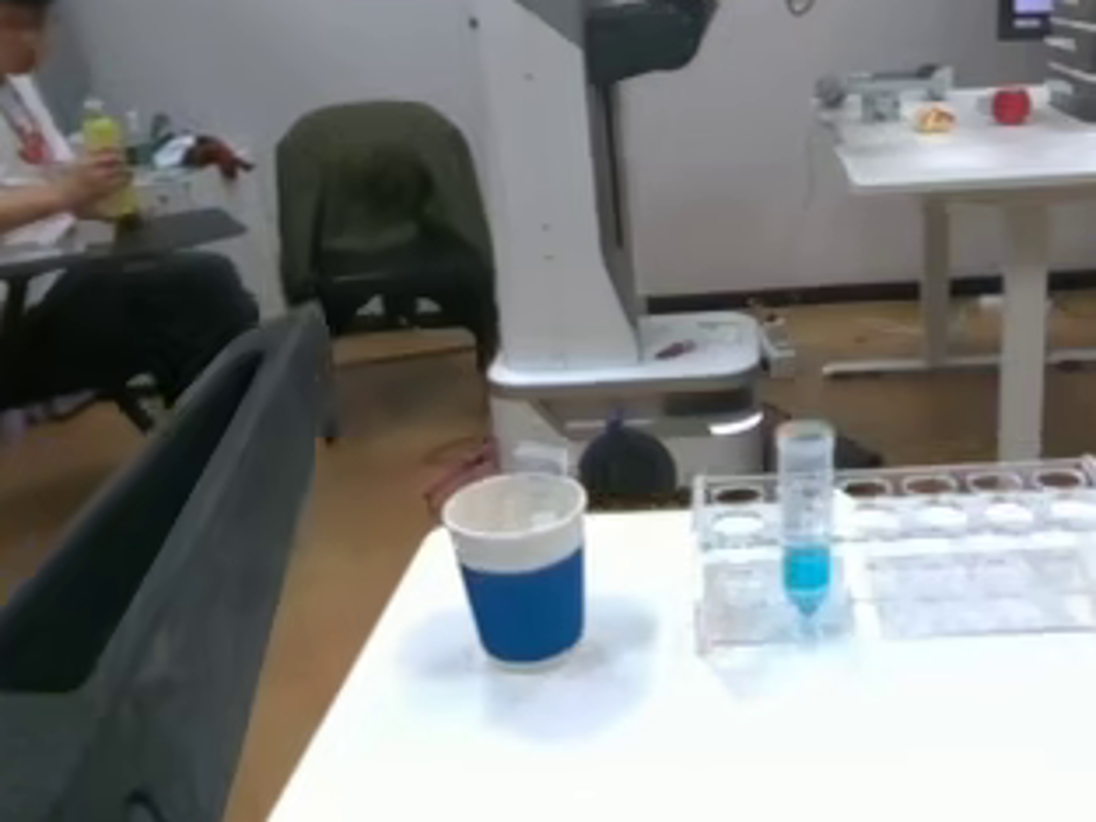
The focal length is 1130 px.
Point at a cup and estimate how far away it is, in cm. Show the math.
Position in the image: (516, 515)
Endpoints: (514, 477), (514, 662)
Size in the image = 662 - 477 = 185 px
True size: about 10.2 cm
Distance from the camera = focal length * true size / size in the image = 1130 * 10.2 / 185 = 62.3 cm
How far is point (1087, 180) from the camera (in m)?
1.773
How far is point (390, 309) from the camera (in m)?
3.239
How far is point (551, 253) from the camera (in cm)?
227.3
